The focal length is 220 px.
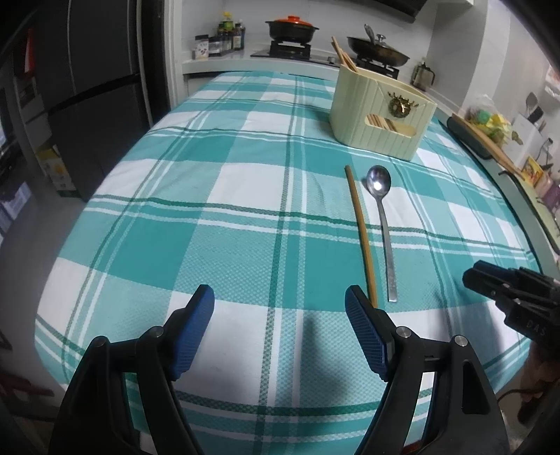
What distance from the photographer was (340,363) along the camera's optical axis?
131 mm

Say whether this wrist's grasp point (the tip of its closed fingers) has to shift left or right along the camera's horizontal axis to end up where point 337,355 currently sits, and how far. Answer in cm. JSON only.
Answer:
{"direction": "right", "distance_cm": 4.3}

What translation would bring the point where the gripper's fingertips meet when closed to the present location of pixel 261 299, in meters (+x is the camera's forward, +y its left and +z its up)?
(0.028, 0.013, -0.017)

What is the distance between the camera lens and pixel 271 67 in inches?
23.64

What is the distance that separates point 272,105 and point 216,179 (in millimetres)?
274

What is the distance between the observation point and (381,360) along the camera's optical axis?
0.066 metres

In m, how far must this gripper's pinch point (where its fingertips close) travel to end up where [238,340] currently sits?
0.050

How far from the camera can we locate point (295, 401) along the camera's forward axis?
0.362 ft

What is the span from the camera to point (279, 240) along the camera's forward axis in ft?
0.639

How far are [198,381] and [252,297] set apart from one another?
76 millimetres

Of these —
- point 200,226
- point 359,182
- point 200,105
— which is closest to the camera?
point 200,226

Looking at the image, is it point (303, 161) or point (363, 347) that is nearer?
point (363, 347)

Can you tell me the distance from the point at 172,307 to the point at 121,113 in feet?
3.188

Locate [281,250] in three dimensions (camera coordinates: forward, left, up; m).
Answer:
(0.188, -0.003, -0.017)

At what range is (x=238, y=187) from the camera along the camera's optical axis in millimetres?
234

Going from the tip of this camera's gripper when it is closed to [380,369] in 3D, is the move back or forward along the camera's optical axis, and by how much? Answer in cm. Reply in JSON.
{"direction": "back", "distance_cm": 6.5}

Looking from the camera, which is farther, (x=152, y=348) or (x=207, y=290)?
(x=207, y=290)

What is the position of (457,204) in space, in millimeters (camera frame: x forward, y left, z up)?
(272, -306, 46)

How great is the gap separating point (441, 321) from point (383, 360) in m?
0.150

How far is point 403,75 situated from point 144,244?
1.571 m

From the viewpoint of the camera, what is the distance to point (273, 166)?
263 millimetres

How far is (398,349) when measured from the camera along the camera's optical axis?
6.5 cm

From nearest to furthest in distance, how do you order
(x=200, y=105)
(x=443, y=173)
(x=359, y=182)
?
(x=359, y=182)
(x=443, y=173)
(x=200, y=105)

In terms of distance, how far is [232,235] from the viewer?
193 millimetres

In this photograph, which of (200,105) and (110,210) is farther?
(200,105)

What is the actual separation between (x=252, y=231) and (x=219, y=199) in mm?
55

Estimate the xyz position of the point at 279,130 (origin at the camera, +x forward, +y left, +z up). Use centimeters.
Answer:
(32.9, -0.3, 16.8)
